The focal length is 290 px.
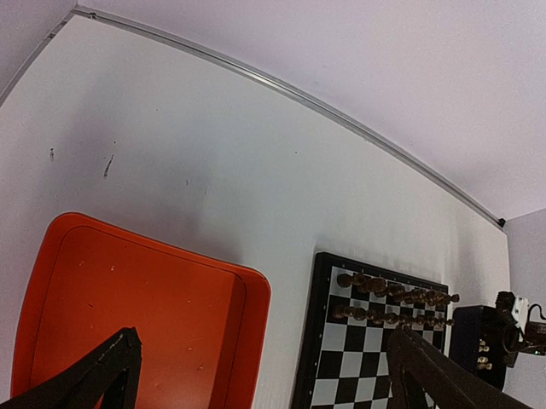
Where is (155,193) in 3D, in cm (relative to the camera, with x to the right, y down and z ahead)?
(-10.6, -0.6, 26.9)

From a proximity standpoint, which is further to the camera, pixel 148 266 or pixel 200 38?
pixel 200 38

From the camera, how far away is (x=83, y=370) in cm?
6.0

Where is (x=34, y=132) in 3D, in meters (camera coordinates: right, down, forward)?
(-0.235, -0.068, 0.226)

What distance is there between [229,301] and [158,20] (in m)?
0.370

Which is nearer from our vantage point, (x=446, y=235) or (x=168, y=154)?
(x=168, y=154)

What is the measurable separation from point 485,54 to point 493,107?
0.113m

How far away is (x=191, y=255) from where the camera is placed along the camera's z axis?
0.217m

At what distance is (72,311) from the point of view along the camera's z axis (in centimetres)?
20.1

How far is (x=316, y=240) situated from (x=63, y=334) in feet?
0.935

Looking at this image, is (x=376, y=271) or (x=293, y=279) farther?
(x=376, y=271)

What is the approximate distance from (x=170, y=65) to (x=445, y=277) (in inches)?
21.69

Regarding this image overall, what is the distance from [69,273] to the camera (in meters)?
0.209

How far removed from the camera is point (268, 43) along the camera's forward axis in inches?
14.01

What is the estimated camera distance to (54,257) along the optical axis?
0.200 m

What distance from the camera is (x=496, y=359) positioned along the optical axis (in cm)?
41.7

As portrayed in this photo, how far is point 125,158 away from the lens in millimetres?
265

